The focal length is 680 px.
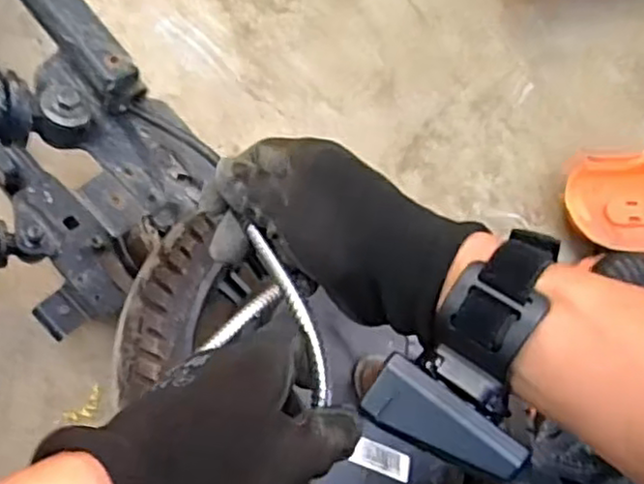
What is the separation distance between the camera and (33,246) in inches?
20.89

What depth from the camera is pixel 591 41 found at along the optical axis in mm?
811

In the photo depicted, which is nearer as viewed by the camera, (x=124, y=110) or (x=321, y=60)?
(x=124, y=110)

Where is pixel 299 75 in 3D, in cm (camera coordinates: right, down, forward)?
(-2.7, -17.1, 72.4)

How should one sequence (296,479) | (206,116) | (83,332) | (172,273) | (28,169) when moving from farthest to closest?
(206,116) → (83,332) → (28,169) → (172,273) → (296,479)

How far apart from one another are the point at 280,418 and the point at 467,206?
523 millimetres

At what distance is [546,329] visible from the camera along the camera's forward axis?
26.8 centimetres

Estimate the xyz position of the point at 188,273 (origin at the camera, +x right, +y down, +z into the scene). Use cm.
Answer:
(-9.9, 2.4, 48.8)

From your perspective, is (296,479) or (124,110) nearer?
(296,479)

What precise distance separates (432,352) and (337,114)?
0.455 meters

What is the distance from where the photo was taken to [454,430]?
0.940 ft

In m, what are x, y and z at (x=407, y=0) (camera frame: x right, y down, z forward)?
(0.088, -0.259, 0.775)

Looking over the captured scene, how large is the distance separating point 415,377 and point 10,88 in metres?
0.259

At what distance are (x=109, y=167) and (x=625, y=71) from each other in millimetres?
633

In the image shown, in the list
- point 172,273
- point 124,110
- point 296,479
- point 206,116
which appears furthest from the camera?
point 206,116

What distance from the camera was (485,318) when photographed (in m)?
0.273

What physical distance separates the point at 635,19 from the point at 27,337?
29.24 inches

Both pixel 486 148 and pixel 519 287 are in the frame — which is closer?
pixel 519 287

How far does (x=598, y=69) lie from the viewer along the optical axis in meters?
0.804

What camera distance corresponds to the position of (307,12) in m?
0.743

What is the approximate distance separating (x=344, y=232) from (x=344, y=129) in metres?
0.425

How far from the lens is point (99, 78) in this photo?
0.382 m

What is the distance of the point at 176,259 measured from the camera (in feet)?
1.597
